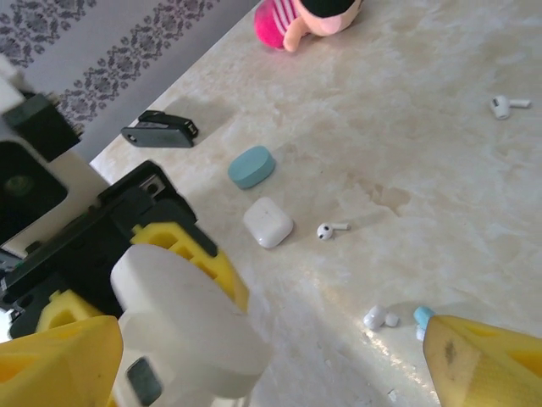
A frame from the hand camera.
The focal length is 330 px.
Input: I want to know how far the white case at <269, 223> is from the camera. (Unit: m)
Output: 0.360 meters
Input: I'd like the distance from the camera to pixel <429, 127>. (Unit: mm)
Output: 357 millimeters
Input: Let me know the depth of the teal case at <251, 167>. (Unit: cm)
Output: 41.1 centimeters
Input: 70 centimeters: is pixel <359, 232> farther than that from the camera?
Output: Nope
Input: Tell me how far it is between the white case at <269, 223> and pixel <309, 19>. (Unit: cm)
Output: 32.2 centimeters
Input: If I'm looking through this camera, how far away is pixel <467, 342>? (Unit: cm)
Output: 7.5 centimeters
